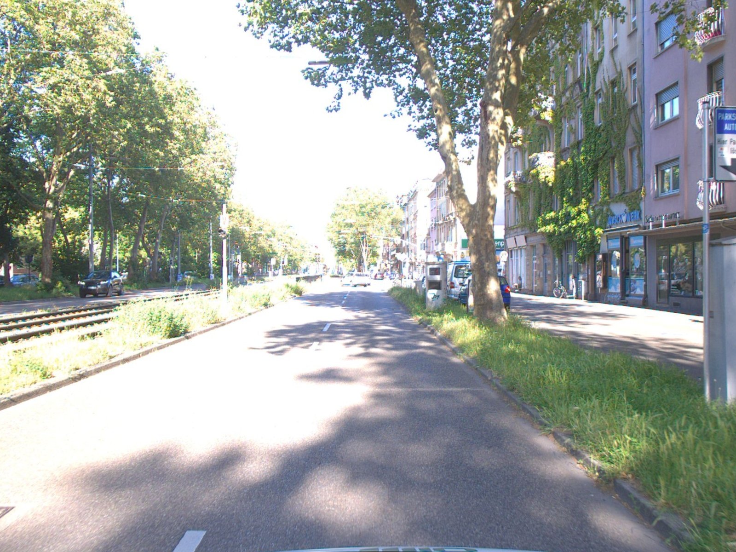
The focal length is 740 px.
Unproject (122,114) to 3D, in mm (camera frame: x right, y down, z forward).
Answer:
(-13809, -8637, 41925)

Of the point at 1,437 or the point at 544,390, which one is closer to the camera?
the point at 1,437

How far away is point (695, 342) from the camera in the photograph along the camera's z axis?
1699cm

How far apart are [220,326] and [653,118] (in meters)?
21.0

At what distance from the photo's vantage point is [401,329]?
2095 centimetres

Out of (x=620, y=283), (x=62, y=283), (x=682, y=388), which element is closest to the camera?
(x=682, y=388)

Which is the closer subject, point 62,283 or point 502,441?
point 502,441

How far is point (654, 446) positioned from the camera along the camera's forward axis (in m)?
5.52

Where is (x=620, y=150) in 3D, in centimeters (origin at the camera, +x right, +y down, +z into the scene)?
(1209, -571, 3528)

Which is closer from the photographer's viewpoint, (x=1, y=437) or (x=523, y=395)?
(x=1, y=437)

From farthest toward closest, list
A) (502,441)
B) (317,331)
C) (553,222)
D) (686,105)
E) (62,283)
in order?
(62,283) > (553,222) > (686,105) > (317,331) > (502,441)

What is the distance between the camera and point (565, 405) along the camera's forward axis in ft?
24.1

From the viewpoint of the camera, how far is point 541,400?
813cm

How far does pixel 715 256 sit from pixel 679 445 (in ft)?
10.4

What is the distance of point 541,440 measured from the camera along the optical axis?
23.1ft

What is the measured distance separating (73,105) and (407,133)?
21.8m

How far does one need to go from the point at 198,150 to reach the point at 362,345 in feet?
188

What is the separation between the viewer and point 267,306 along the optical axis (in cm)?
2996

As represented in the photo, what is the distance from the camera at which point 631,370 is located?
8605 millimetres

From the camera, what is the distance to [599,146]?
38.0 m

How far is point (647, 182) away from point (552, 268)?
52.9 feet

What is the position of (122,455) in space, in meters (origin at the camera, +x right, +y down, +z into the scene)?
(-2.10, 1.46, 6.38)

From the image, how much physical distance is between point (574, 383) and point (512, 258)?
169ft
